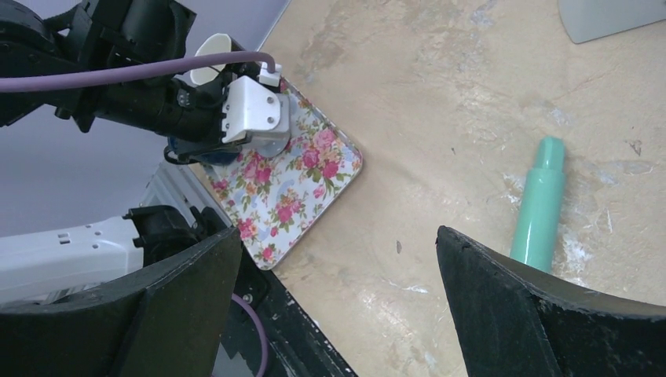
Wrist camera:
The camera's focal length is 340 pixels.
Which is further into the scene, the surface at x=405, y=317 or the surface at x=390, y=67?

the surface at x=390, y=67

From this vantage point, how far off is the surface at x=532, y=122?

13.6 in

Say which is more distant from the camera: the surface at x=101, y=97 or the surface at x=510, y=283.

the surface at x=101, y=97

What's the z-distance of the surface at x=79, y=104 from the camera?

10.4 in

Is the surface at x=560, y=76 less than 7 in from the camera? Reply YES or NO.

NO

